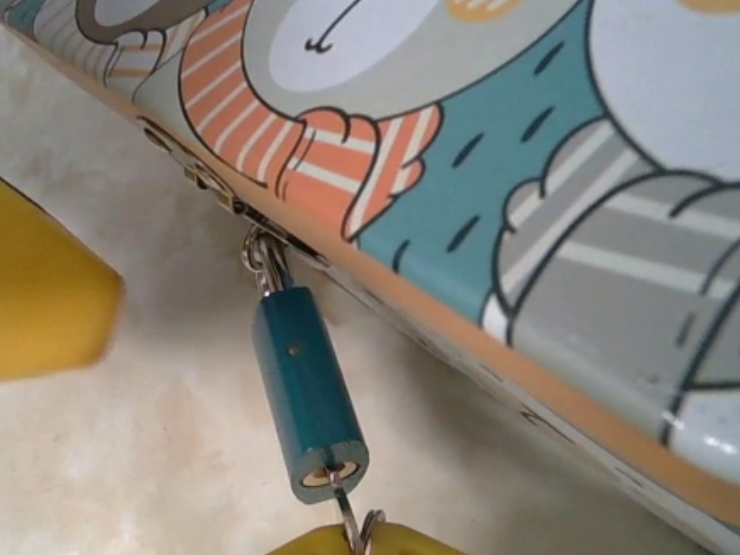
what is distance of the spot at (88, 207) to the camera
a: 2.6 inches
b: 4.7 inches
c: 8.6 inches
c
Give me the range from the camera to the spot at (259, 554).
a: 2.3 inches
b: 5.0 inches
b
nearer the camera? the spot at (446, 417) or the spot at (58, 515)
a: the spot at (446, 417)
b: the spot at (58, 515)
a
Range to the spot at (210, 114)?
a: 1.8 inches
b: 2.8 inches
c: 4.5 inches
b
distance camera the spot at (310, 132)
a: 10.9 inches
b: 6.7 inches
c: 2.5 inches
d: 4.1 inches
c
